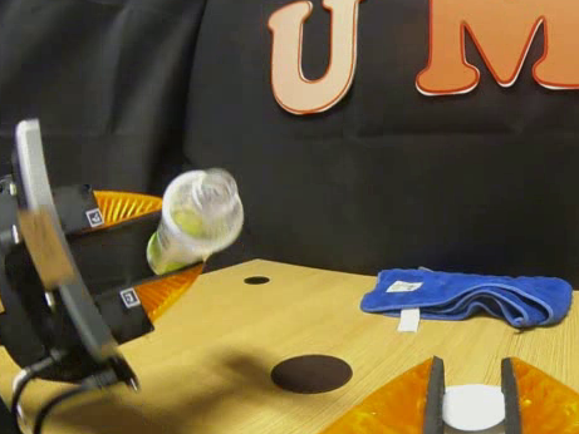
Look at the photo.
**Question:** If you stretched a string from the white teacup lid at column 474, row 410 straight to point column 279, row 89, how long would it be in cm?
**Answer:** I'd say 89.4 cm.

**Question:** Distance from point column 530, row 243 to point column 222, row 45 in cm?
**Answer:** approx 99.9 cm

**Question:** What depth would a depth sensor at the camera report for the white teacup lid at column 474, row 410 in cm?
**Answer:** It's roughly 10.8 cm from the lens.

**Question:** Looking at this photo, would you say point column 503, row 328 is nearer to the camera than point column 212, row 73? (Y/N)
**Answer:** Y

**Question:** Which is further off, point column 222, row 45 or point column 279, row 89?
**Answer:** It would be point column 222, row 45.

**Question:** How far apart are point column 503, row 328 and point column 210, row 305 in real space, point to point in cm?
**Answer:** Approximately 52.3 cm.

**Question:** From this vantage point, how far off is point column 530, row 243 in cm?
**Answer:** The camera is 55.9 cm from point column 530, row 243.

**Question:** Tell me the depth offset from point column 167, row 364 to point column 210, row 305. Measure in cm.
**Answer:** Around 24.6 cm deeper.

